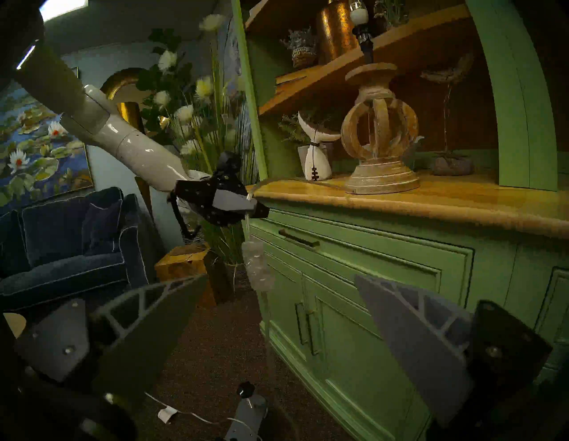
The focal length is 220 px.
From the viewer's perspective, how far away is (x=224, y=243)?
1516 mm

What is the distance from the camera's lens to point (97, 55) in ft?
5.259

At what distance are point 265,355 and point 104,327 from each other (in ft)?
3.662

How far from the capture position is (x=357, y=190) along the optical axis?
1.271 ft

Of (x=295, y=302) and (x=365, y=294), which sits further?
(x=295, y=302)

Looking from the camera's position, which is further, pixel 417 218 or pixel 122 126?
pixel 122 126

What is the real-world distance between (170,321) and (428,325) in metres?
0.089

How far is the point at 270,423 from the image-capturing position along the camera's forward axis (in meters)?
0.661

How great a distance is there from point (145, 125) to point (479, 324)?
2205 mm

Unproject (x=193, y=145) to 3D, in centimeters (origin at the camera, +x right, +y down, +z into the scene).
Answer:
(-55.6, -46.3, 133.3)

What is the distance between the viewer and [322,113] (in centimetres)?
73.4

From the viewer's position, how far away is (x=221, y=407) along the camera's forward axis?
732 mm

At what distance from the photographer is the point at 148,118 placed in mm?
1684

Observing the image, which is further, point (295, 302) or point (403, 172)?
point (295, 302)

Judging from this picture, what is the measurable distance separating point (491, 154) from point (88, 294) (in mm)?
1922

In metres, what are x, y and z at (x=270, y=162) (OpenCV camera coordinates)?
(-0.048, -0.254, 0.969)

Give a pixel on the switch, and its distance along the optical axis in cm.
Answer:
(257, 267), 24.6 cm

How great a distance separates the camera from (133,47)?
1.773 metres
